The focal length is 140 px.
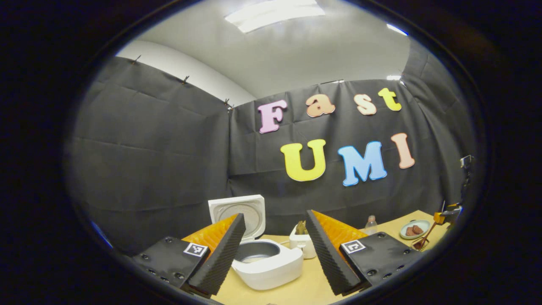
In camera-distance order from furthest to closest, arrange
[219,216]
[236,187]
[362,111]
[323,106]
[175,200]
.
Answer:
[236,187] → [323,106] → [362,111] → [175,200] → [219,216]

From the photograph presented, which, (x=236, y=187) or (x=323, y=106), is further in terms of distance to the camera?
(x=236, y=187)

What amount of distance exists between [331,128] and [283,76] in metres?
2.164

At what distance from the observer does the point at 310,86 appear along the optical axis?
46.64 inches

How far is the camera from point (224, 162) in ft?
4.270

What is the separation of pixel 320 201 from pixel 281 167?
1.444ft

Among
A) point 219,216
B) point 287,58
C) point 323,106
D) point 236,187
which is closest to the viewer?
point 219,216

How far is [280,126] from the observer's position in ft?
3.952

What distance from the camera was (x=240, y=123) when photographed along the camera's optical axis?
1.430 meters

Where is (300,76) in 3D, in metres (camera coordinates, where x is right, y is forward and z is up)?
(0.580, 2.302, 1.840)

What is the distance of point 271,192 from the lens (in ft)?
3.537

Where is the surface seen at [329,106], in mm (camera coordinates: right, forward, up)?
(502, 1038, 485)

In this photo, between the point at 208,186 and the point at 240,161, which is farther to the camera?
the point at 240,161

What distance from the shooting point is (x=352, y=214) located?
75.7 centimetres

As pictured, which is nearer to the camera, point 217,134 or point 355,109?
point 355,109

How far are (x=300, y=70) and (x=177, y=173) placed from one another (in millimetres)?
2733

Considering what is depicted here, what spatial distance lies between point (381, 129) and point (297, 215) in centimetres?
100.8

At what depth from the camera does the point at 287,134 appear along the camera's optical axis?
1.155m

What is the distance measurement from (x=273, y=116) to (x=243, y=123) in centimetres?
34.9

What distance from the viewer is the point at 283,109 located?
124.4cm

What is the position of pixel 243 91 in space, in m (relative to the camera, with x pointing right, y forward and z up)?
(-0.701, 2.964, 1.775)

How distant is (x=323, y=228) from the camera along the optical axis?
10.3 cm

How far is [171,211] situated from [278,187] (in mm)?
850
